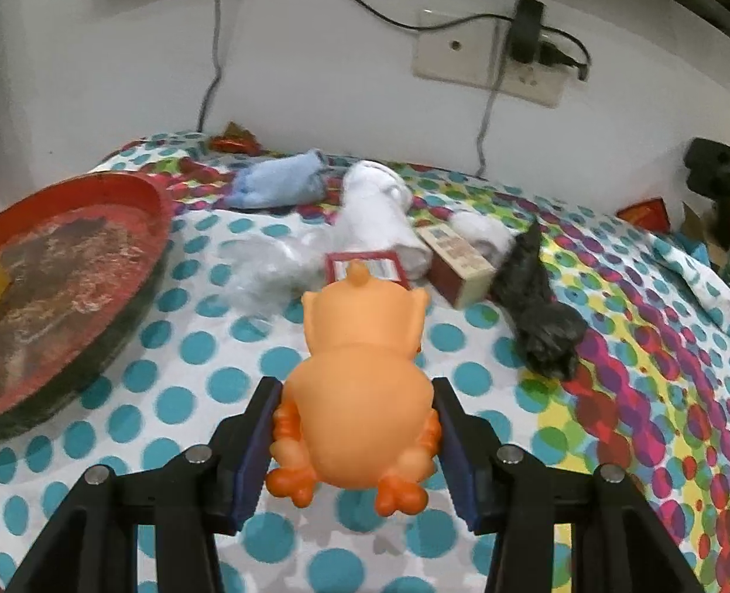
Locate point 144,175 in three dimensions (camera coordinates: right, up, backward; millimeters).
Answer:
(-217, 119, -292)

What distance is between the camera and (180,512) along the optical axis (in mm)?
55

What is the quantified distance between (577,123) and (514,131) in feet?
0.270

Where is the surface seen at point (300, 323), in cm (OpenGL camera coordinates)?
(-4.1, -1.7, -22.5)

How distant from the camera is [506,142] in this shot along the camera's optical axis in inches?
14.84

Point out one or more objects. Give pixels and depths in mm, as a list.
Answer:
- brown carton [456,265]: 233 mm
- white cloth roll [383,212]: 241 mm
- dotted cloth [219,388]: 184 mm
- small red-edged card [385,268]: 199 mm
- black crumpled bag [535,311]: 192 mm
- red tray [143,235]: 281 mm

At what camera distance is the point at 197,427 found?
0.538 ft

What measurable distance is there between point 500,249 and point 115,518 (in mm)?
262

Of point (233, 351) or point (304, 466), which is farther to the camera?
point (233, 351)

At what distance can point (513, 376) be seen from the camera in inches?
8.05

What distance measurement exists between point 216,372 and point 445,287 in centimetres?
16.0

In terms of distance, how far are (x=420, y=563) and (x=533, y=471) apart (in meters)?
0.095

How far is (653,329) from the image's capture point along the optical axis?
0.238m

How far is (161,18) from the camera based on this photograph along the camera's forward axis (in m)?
0.324

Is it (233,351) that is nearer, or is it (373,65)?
(233,351)

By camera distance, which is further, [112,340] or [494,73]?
[494,73]

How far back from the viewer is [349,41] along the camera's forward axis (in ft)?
1.097

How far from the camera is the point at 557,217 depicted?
0.365 m
